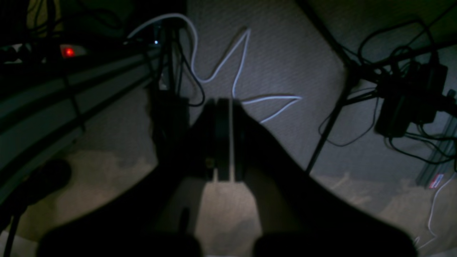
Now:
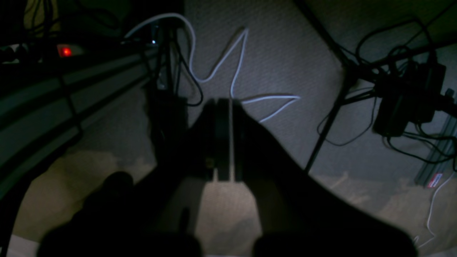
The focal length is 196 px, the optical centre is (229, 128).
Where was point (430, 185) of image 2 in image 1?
[432, 186]
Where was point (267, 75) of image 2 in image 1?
[269, 75]
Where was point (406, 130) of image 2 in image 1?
[408, 130]
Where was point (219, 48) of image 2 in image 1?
[221, 48]
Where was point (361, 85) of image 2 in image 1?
[363, 85]
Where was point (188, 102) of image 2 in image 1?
[190, 102]
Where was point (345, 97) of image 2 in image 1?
[347, 98]
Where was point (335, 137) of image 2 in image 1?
[336, 138]
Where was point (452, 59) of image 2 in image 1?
[453, 60]
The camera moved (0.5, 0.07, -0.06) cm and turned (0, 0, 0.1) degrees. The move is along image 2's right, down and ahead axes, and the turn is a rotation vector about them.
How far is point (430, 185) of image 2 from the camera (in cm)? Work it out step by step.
Match in image 1: (432, 186)
Lens distortion: too large to triangulate
Depth by eye ≈ 83.5 cm
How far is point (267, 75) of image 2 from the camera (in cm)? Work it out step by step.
Match in image 1: (269, 75)
Lens distortion: small
With the camera's turn undone = (269, 75) rotated by (0, 0, -0.1) degrees = (269, 75)
Shift in x = 269 − 267 = 2 px, too small to triangulate
Depth by eye ≈ 57.7 cm
